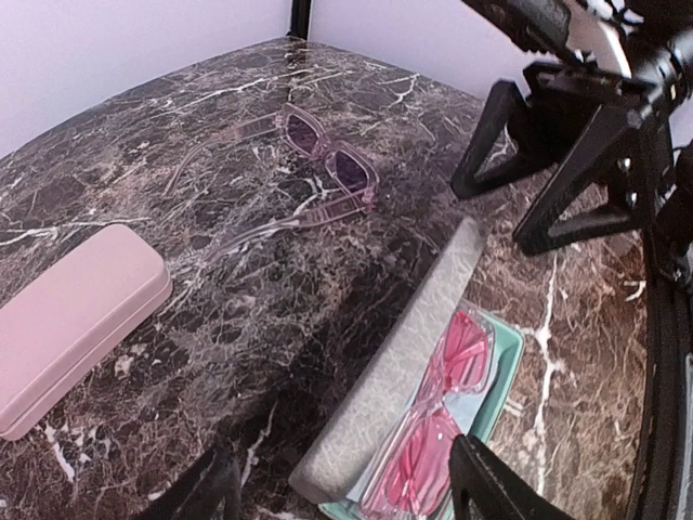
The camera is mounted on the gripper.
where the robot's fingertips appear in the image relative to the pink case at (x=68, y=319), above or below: below
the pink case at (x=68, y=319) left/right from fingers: left: 0.163 m
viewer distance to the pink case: 0.180 m
